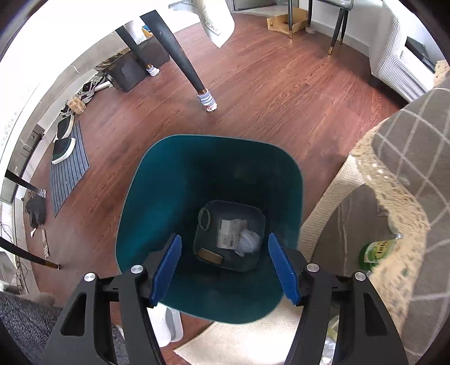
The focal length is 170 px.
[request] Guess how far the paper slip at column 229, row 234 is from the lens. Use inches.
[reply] The depth is 16.8 inches.
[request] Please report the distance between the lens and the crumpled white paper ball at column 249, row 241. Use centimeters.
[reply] About 40.6 centimeters from the camera.
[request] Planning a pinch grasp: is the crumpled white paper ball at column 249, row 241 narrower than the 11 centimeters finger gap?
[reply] Yes
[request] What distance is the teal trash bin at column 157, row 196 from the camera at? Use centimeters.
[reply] Maybe 28.5 centimeters.
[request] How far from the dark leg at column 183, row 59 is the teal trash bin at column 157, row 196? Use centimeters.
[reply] That's roughly 40.1 centimeters.
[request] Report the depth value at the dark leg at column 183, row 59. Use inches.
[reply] That's 15.1 inches.
